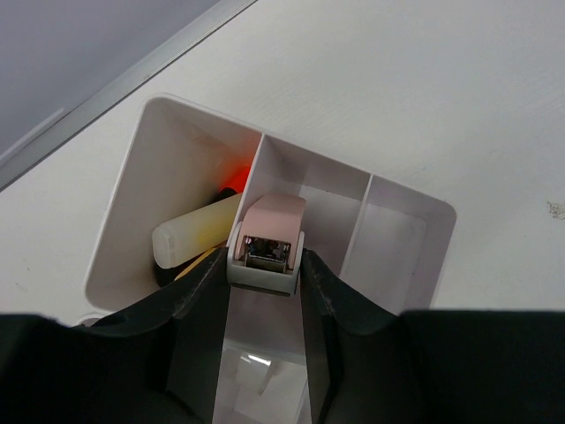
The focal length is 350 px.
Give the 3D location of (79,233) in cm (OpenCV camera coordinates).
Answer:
(-17.7, 1.4, 30.4)

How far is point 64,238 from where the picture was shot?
0.31 meters

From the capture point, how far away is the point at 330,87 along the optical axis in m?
0.26

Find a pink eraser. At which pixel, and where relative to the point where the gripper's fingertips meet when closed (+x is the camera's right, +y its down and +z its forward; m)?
(267, 231), offset (0.001, -0.011, -0.011)

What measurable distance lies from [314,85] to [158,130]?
5.95 inches

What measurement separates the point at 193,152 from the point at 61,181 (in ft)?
0.67

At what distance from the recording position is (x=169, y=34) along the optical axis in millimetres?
303

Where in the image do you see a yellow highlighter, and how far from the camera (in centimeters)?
(199, 231), 17.1 centimeters

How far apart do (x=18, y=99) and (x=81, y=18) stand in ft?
0.32

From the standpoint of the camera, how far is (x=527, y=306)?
0.22 meters

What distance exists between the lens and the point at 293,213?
0.478 feet

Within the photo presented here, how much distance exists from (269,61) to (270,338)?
0.21m

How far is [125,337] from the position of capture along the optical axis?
0.05 m

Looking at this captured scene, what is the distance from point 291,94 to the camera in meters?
0.27

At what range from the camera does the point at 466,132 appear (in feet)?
0.78

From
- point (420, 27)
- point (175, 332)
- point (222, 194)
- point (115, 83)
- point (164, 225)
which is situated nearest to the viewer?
point (175, 332)

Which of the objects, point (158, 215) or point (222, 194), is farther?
point (222, 194)

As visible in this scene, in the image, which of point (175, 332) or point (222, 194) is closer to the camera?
point (175, 332)

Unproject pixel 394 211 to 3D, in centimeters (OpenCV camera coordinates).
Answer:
(8.2, -0.4, 24.4)

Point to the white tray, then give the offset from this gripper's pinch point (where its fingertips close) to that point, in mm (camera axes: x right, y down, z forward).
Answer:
(405, 231), offset (94, -7, 92)
